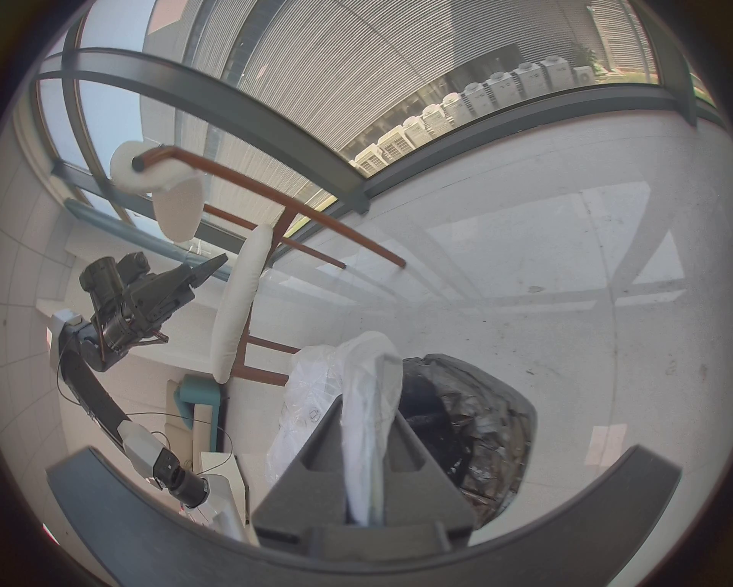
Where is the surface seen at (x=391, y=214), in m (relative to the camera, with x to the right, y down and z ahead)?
(0.099, -0.319, 0.757)

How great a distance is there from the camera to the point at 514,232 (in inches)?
15.76

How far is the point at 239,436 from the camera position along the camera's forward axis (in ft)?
4.311

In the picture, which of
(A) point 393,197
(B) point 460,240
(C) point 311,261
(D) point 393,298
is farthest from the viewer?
(C) point 311,261

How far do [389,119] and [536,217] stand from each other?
0.606 m

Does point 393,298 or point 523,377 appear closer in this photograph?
point 523,377

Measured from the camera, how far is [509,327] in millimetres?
362

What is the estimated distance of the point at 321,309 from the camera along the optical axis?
2.957 feet

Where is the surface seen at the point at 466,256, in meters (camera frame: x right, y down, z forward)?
(0.261, -0.101, 0.483)

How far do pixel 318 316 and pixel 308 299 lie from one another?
172 millimetres

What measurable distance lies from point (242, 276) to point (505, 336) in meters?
0.535

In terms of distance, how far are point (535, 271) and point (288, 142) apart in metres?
0.890

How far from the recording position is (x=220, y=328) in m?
0.305

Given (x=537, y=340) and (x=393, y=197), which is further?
(x=393, y=197)

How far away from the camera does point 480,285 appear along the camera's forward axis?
0.434m

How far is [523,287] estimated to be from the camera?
1.183ft

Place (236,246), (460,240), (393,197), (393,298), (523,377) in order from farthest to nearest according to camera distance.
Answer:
1. (236,246)
2. (393,197)
3. (393,298)
4. (460,240)
5. (523,377)

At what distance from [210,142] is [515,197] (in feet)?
4.226

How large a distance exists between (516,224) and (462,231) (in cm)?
14.6

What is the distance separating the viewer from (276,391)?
1.007m

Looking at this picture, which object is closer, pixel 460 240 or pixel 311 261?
pixel 460 240

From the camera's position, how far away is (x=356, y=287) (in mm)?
769

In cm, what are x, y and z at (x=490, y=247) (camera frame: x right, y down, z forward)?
(30.8, -11.7, 43.9)
